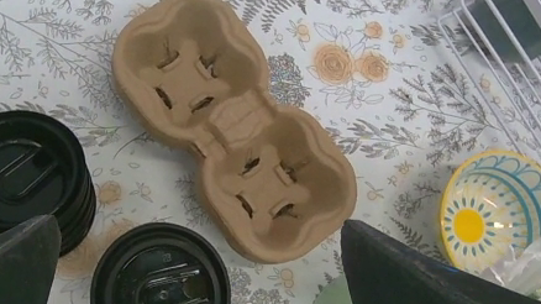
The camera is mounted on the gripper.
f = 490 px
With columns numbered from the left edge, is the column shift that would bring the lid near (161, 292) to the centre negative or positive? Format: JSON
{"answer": "positive"}
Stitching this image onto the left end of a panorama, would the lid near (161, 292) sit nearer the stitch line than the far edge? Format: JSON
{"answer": "no"}
